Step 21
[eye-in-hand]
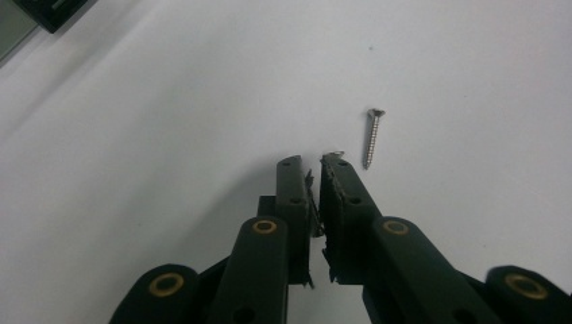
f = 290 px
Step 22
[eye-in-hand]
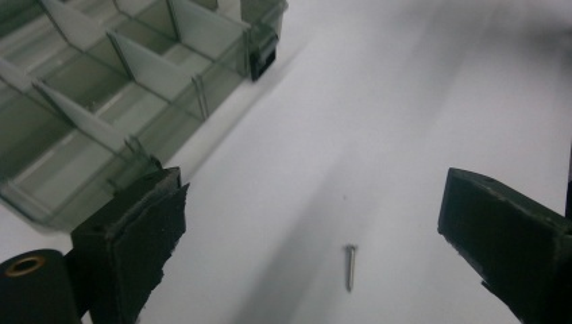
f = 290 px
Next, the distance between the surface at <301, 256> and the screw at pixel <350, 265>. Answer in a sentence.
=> In the real scene, the surface at <301, 256> and the screw at pixel <350, 265> are separated by 2.7 cm, point to point.
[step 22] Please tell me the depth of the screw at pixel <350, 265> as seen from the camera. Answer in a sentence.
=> The camera is separated from the screw at pixel <350, 265> by 16.1 cm.
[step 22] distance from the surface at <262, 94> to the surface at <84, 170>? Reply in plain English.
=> Straight-line distance, the surface at <262, 94> to the surface at <84, 170>: 12.3 cm.
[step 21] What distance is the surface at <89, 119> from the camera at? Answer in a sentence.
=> The depth at the surface at <89, 119> is 10.4 cm.
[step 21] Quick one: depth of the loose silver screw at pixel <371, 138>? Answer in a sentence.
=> Seen from the camera, the loose silver screw at pixel <371, 138> lies at a depth of 12.0 cm.
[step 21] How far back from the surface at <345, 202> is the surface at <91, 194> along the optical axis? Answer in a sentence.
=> From the camera, the surface at <91, 194> is more distant than the surface at <345, 202> by 2.8 cm.
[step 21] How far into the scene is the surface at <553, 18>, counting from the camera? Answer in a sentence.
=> Seen from the camera, the surface at <553, 18> lies at a depth of 14.8 cm.
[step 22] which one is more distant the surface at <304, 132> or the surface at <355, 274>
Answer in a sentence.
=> Of the surface at <304, 132> and the surface at <355, 274>, the more distant from the viewpoint is the surface at <304, 132>.
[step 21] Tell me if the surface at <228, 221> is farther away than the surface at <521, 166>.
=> no
